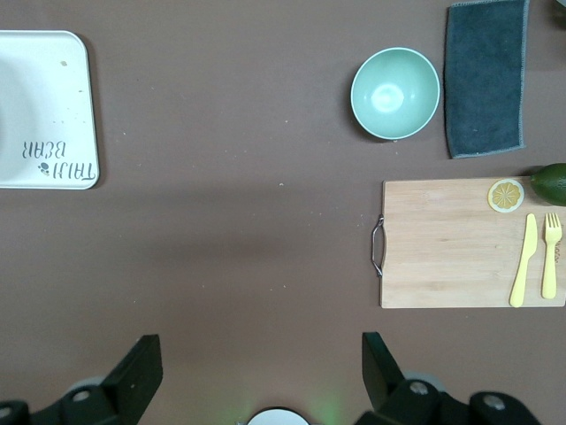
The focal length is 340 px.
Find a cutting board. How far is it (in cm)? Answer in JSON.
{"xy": [453, 250], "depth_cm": 60.9}
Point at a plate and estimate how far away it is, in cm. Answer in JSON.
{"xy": [48, 137], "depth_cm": 61.2}
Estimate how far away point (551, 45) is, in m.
0.539
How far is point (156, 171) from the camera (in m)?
0.617
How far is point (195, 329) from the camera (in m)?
0.680
